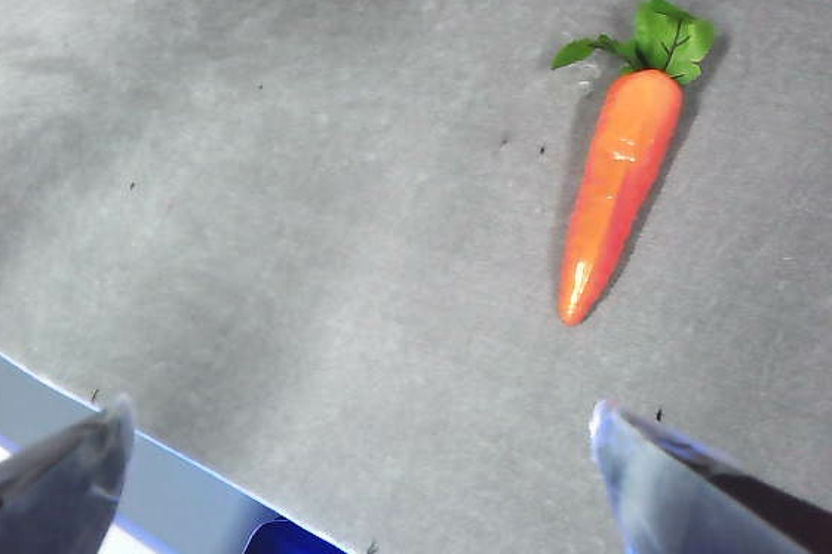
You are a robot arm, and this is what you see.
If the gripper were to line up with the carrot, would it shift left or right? Right
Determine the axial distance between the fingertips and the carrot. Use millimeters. Around 273 mm
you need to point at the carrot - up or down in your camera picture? Up
